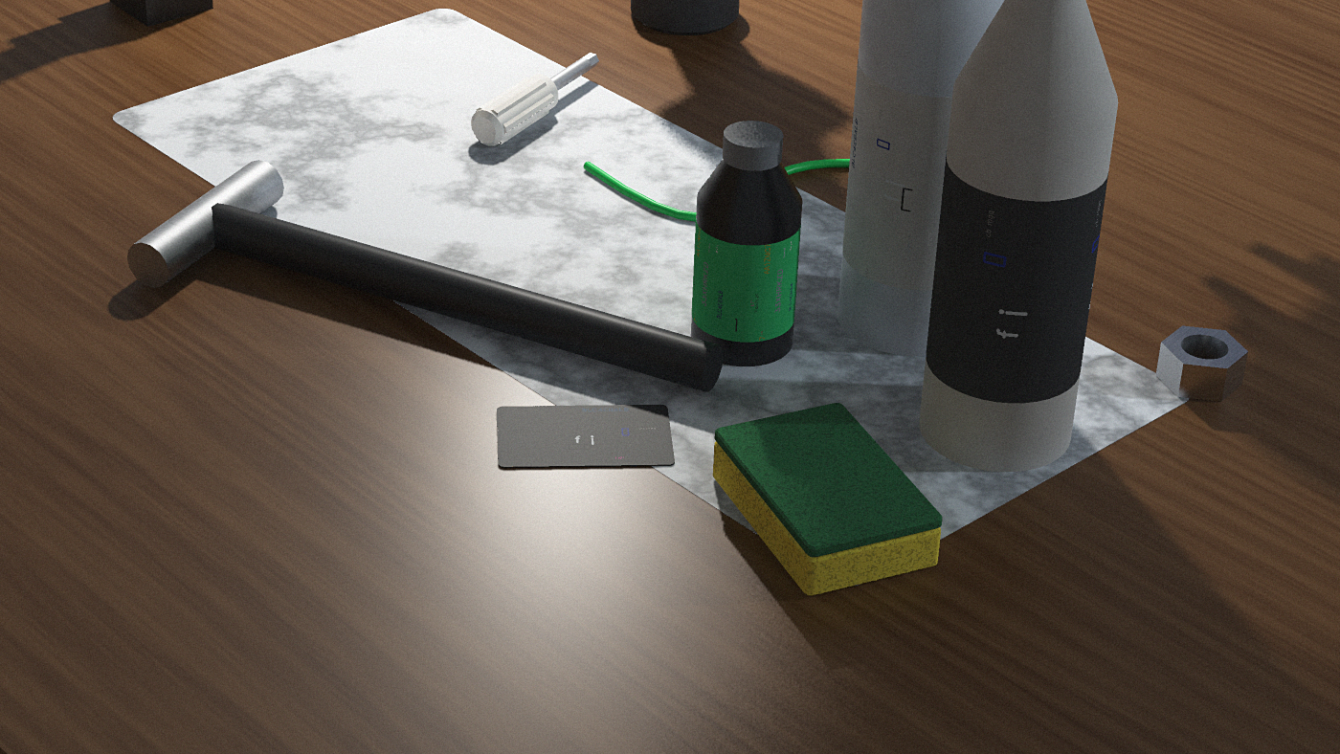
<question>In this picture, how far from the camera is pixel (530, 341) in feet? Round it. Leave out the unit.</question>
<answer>4</answer>
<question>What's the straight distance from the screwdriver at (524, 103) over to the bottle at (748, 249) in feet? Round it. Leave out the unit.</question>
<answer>1</answer>
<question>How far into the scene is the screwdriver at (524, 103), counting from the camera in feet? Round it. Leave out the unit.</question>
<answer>5</answer>
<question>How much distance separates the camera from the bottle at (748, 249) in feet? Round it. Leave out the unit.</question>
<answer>4</answer>
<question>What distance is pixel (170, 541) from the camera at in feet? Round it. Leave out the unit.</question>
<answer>4</answer>
